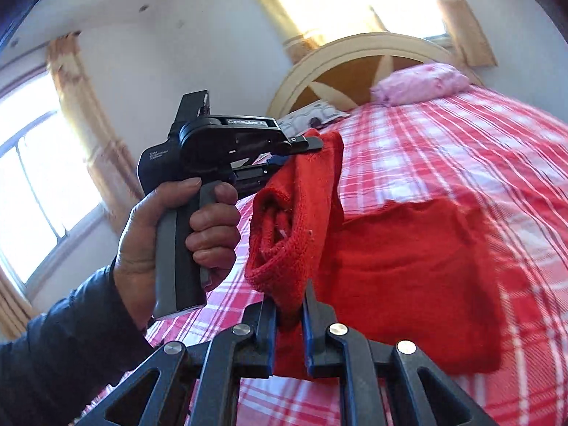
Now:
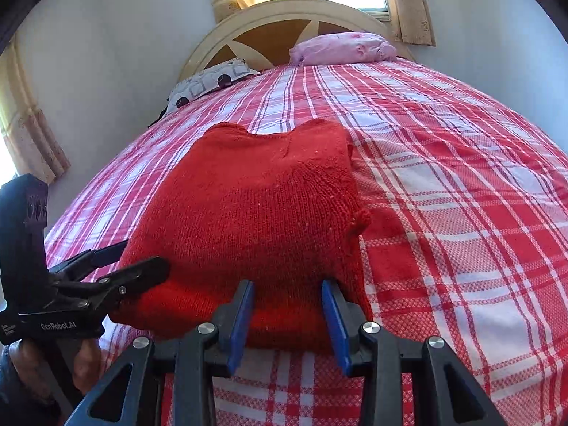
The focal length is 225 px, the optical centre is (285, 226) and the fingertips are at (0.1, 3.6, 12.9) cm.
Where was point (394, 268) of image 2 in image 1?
[528, 313]
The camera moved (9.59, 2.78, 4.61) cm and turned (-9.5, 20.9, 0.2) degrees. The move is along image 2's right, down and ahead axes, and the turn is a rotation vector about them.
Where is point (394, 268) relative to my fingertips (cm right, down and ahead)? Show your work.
Match in image 1: (528, 313)
Lens distortion: too large to triangulate
Estimated depth ≈ 12.6 cm
Right of the camera ≈ 6.7 cm
Down from the camera ≈ 2.6 cm
Offset = (right, down, depth) - fingertips = (6.7, 2.6, 12.6) - (0.1, 3.6, 12.9) = (6.6, -1.0, -0.3) cm
Between the fingers? no
